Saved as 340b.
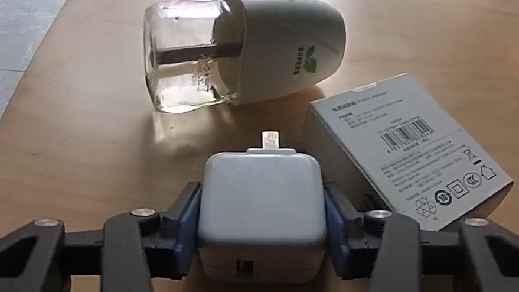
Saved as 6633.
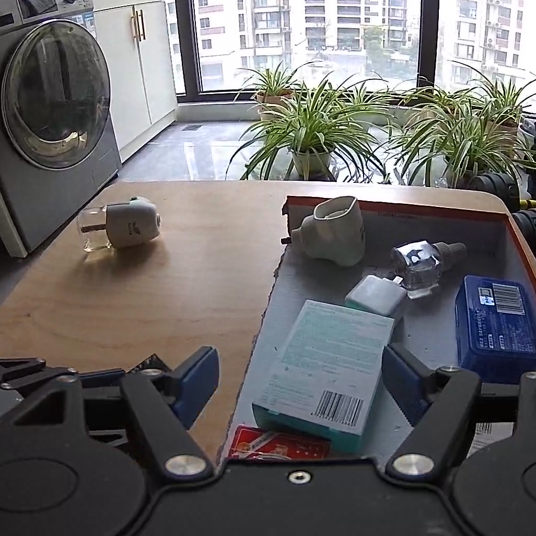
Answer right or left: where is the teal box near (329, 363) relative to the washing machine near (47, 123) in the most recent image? Right.
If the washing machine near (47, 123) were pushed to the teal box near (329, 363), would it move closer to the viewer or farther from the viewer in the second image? Closer.
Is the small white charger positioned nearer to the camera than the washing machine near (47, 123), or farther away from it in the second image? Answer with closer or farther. Closer.
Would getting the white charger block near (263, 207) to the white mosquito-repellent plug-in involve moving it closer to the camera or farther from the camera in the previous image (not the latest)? Farther.
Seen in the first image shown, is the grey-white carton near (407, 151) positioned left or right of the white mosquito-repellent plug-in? Right.
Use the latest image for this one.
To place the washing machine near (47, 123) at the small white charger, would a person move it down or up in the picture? Down.
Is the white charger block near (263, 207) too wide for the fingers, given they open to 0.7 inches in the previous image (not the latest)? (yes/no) Yes.
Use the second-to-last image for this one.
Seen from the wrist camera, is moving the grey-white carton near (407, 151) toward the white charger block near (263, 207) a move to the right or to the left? Left.
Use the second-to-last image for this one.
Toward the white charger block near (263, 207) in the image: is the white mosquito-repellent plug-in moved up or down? Down.
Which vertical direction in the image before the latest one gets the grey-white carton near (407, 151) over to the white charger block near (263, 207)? Down.
